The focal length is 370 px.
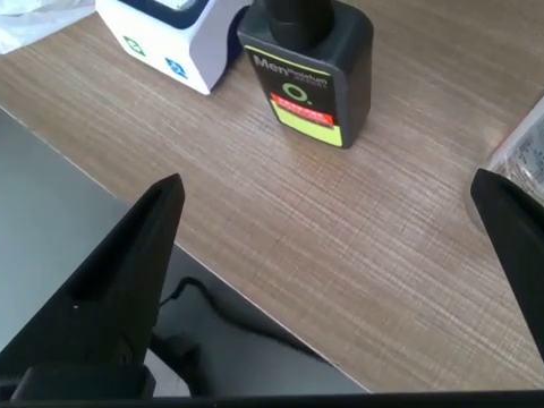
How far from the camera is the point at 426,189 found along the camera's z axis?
239 mm

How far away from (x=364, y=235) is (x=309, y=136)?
0.078 metres

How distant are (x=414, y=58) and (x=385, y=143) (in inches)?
2.71

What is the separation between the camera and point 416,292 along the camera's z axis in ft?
0.745

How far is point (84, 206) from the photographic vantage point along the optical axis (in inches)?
43.76

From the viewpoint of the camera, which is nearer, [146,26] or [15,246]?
[146,26]

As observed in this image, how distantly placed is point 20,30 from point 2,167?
1.099 m

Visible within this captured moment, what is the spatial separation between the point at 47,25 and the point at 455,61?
33.6 centimetres

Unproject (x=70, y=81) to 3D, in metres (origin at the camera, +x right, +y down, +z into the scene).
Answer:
(-0.174, -0.107, 0.333)

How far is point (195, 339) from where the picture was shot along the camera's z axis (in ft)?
3.269

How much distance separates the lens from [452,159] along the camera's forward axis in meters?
0.239

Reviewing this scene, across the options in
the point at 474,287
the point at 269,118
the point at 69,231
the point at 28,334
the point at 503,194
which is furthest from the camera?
the point at 69,231

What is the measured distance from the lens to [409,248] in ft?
0.767

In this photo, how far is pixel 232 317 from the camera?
0.980m

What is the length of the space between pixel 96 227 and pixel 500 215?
1135mm

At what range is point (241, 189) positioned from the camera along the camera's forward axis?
272 millimetres

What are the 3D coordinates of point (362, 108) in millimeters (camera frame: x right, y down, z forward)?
(57, -60, 229)

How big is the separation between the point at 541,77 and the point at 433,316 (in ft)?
0.576

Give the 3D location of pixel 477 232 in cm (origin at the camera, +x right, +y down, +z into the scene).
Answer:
(13.0, 1.8, 22.5)

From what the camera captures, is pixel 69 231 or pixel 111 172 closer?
pixel 111 172

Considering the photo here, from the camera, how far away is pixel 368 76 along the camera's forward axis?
8.10 inches

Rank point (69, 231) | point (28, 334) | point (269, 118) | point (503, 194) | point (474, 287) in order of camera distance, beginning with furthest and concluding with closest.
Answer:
point (69, 231) → point (269, 118) → point (474, 287) → point (503, 194) → point (28, 334)

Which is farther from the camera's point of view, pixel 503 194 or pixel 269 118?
pixel 269 118
